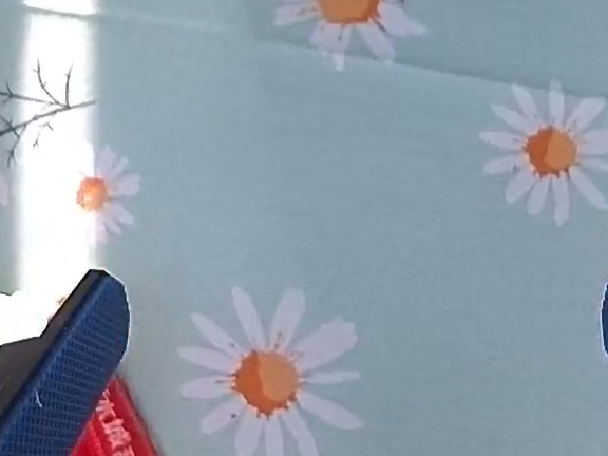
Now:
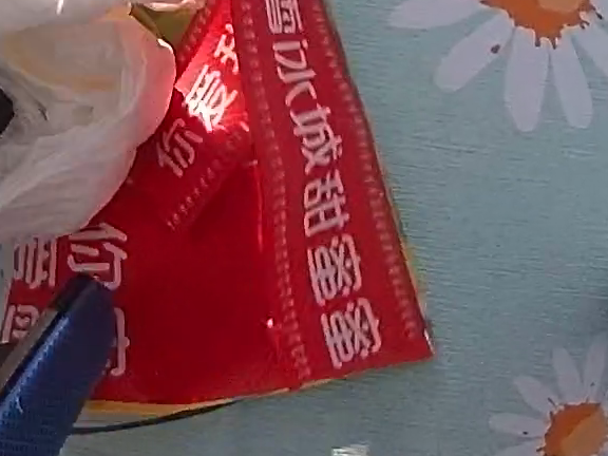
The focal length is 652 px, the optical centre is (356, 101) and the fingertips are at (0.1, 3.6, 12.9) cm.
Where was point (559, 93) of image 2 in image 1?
[266, 445]
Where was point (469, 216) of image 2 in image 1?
out of view
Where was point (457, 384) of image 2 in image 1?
out of view
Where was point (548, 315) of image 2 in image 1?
out of view
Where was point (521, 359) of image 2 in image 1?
out of view
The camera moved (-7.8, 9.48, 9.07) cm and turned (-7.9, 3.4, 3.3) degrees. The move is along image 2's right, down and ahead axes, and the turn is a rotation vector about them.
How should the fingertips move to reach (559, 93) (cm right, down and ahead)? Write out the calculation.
Same point in image 1: (266, 445)
Lens distortion: noticeable, but triangulation still works here
With the camera's turn undone = (266, 445) rotated by (7.9, -3.4, -3.3) degrees = (249, 345)
Shift in x = 249 - 559 = -310 px
Pixels from centre = 249 - 356 = -107 px
Depth = (focal length * move right - pixels from centre * move ahead) / shift = (652 * (-7.8) - (-107) * 9.07) / (-310) = (-5085.6 - (-970.49)) / (-310) = -4115.11 / (-310) = 13.3 cm
Right of the camera: about 4.3 cm
Down from the camera: about -0.2 cm
Offset = (right, down, depth) - fingertips = (4.3, -0.2, 13.3) - (0.1, 3.6, 12.9) = (4.2, -3.8, 0.4) cm
If I closed now, would that point be between the fingertips? no
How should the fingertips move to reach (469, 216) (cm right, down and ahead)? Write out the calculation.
Same point in image 1: out of view, so can't triangulate
Estimated depth: about 12.0 cm
Right of the camera = (x - centre x) * depth / focal length = (469 - 356) * 12.0 / 652 = 2.1 cm
Down from the camera = (y - centre y) * depth / focal length = (216 - 101) * 12.0 / 652 = 2.1 cm
Offset = (right, down, depth) - fingertips = (2.1, 2.1, 12.0) - (0.1, 3.6, 12.9) = (2.0, -1.5, -0.9) cm
If I closed now, would that point be between the fingertips? maybe
